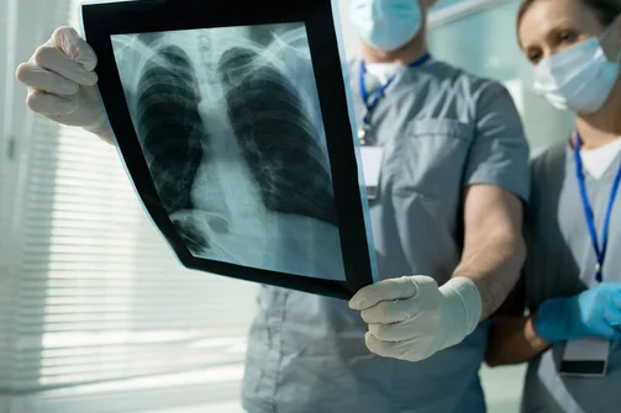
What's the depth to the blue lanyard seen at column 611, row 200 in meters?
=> 1.39
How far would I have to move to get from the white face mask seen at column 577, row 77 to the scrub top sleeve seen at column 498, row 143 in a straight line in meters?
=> 0.21
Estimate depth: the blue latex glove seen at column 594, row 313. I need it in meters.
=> 1.30
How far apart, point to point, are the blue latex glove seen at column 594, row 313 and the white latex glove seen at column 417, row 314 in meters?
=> 0.39
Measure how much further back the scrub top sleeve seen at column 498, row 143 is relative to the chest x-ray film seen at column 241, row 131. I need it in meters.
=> 0.31
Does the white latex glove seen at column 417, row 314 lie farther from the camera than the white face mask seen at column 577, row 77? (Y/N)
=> N
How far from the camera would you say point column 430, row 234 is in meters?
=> 1.33
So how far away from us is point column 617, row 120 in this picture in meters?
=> 1.48
